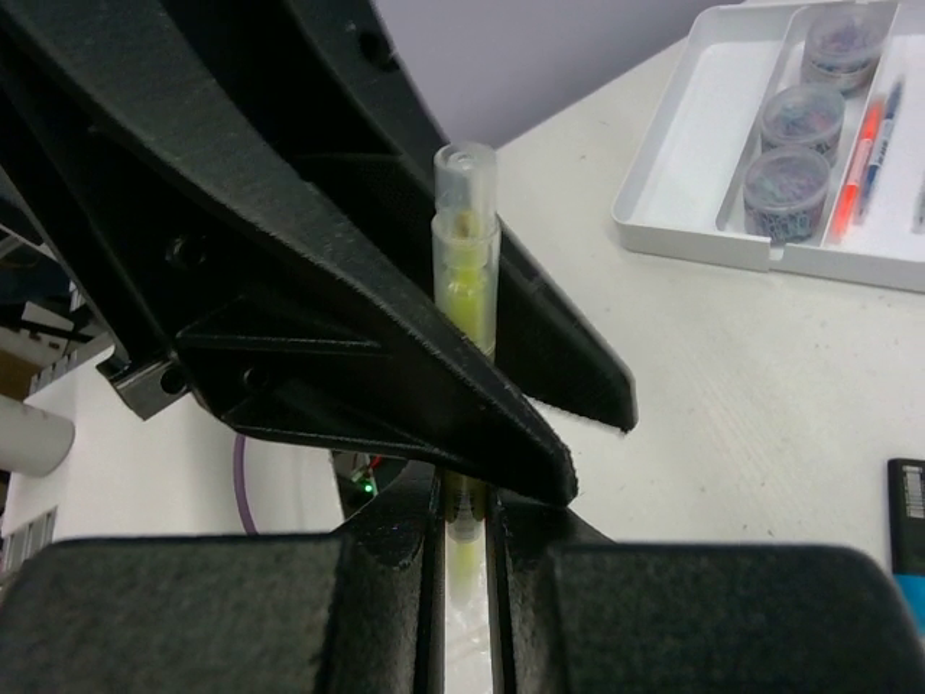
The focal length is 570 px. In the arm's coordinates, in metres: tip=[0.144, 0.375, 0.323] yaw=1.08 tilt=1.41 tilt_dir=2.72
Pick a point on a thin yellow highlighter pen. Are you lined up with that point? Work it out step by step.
Thin yellow highlighter pen: at (467, 232)
Spot straight below the gripper: (468, 424)
Gap right in the picture: about 0.029 m
Gap up in the picture: about 0.002 m
Picture right, in the arm's axes = (cos(yaw), sin(yaw)) = (cos(1.08), sin(1.08)) = (0.471, 0.882)
Picture up, in the arm's axes = (-sin(yaw), cos(yaw)) = (-0.882, 0.471)
Move = gap right * picture right + gap up * picture up = 0.029 * (0.471, 0.882) + 0.002 * (-0.882, 0.471) = (0.012, 0.027) m
New position = tip + move = (0.144, 0.375) + (0.012, 0.027) = (0.156, 0.402) m
Length of the move = sqrt(0.012^2 + 0.027^2) = 0.030 m
Lined up (within 0.02 m)? 0.030 >= 0.02, so no
